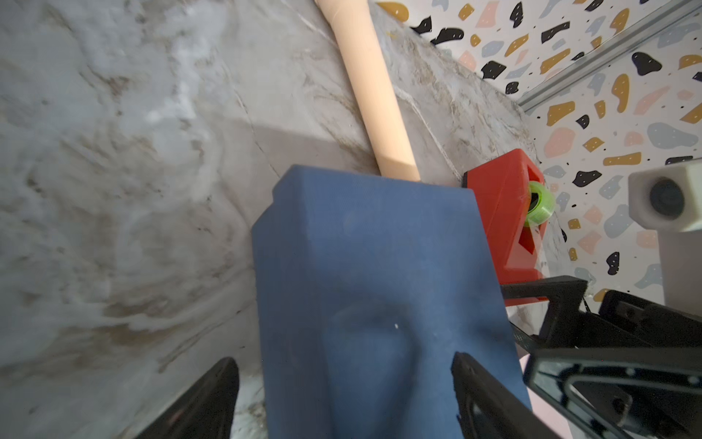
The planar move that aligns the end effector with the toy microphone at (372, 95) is 0.03 m to the right and 0.09 m up.
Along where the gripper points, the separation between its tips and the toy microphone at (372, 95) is 0.18 m.
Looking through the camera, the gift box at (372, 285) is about 0.10 m away.
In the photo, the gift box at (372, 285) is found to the right of the gripper.
